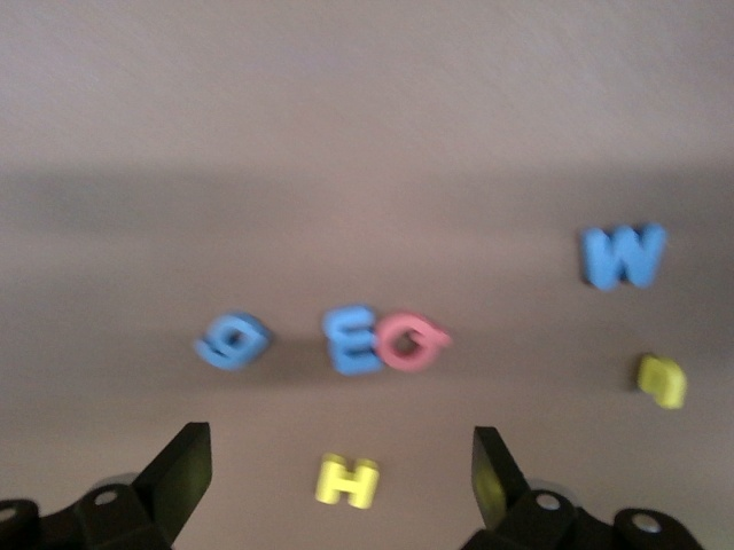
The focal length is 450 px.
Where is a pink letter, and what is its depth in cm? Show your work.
Position in the image: (429, 338)
Opposite edges: (385, 317), (429, 362)
Apparent span = √((429 − 385)² + (362 − 317)²) = 63 px
Real span ≈ 3.5 cm
Distance from the camera = focal length × real span / apparent span = 450 × 3.5 / 63 = 25.0 cm
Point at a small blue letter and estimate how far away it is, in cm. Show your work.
Position in the image: (627, 254)
Opposite edges: (585, 260), (661, 254)
Apparent span = √((661 − 585)² + (260 − 254)²) = 76 px
Real span ≈ 3.8 cm
Distance from the camera = focal length × real span / apparent span = 450 × 3.8 / 76 = 22.5 cm
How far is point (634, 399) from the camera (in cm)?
26.4
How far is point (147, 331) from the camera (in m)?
0.24
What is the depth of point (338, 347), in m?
0.24
